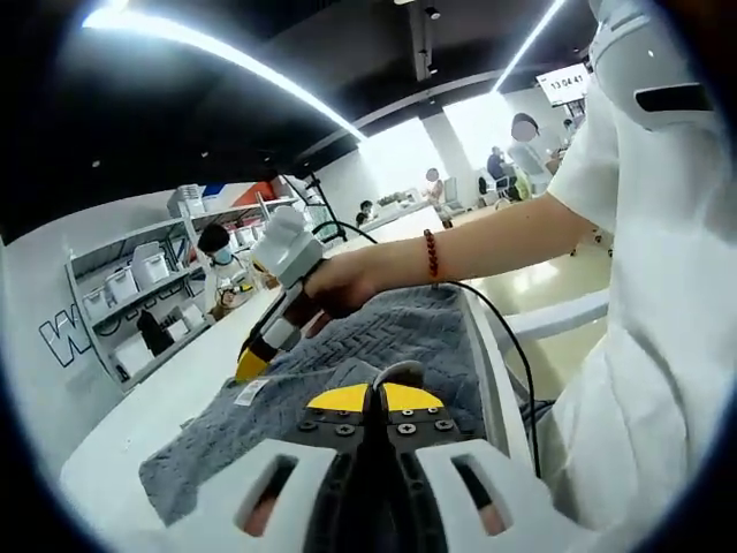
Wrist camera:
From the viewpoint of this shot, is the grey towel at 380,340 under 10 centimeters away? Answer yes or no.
no

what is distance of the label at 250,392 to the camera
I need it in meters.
0.239 meters

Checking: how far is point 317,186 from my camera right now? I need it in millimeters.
2067 millimeters

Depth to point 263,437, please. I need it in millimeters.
160 millimeters

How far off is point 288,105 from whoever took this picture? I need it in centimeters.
272.1 centimeters

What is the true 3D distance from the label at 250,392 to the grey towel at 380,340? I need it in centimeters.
16.8 centimeters

